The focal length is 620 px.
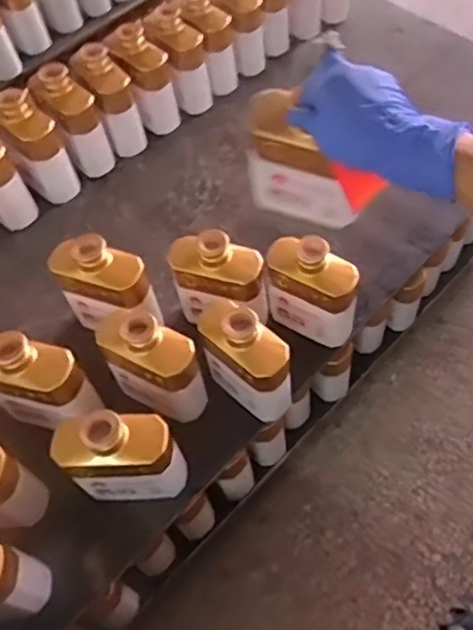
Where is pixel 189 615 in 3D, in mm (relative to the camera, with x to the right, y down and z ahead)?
(-61, 424, 909)

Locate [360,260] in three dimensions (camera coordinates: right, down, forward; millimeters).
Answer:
(179, -80, 867)

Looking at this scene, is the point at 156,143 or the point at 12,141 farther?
the point at 156,143

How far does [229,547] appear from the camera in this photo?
37.85 inches

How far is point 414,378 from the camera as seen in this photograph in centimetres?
107.6

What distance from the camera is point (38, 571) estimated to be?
0.652m

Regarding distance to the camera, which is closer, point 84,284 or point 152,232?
point 84,284

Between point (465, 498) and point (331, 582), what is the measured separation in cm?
25.1

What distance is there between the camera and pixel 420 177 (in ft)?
1.396

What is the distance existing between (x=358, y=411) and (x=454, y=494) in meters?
0.204

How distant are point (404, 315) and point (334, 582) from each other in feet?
1.375

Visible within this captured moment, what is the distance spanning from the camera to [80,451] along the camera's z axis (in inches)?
25.02

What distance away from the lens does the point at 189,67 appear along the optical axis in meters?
1.001

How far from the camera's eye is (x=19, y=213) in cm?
93.4

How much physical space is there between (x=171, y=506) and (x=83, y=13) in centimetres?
97.8

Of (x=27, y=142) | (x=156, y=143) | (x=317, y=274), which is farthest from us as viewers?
(x=156, y=143)

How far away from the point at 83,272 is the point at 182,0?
1.677ft

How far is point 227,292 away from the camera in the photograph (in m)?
0.737

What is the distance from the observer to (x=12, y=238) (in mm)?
938

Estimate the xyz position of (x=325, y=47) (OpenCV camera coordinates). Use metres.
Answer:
(0.069, -0.206, 0.460)

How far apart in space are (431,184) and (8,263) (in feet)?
2.233

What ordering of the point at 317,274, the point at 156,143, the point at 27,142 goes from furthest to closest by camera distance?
1. the point at 156,143
2. the point at 27,142
3. the point at 317,274

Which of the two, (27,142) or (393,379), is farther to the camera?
(393,379)
